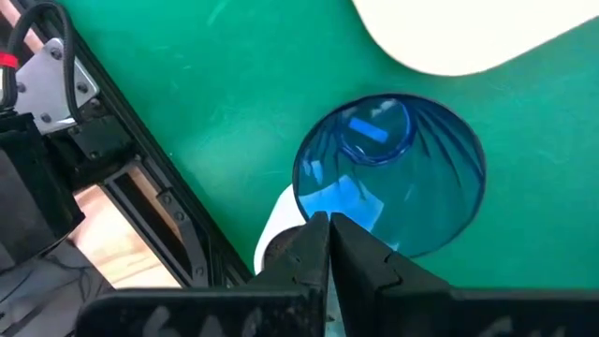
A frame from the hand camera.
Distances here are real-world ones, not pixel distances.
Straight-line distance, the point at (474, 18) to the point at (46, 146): 0.305 meters.
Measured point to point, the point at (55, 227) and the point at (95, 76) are 0.134 meters apart.
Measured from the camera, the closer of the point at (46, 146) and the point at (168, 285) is the point at (46, 146).
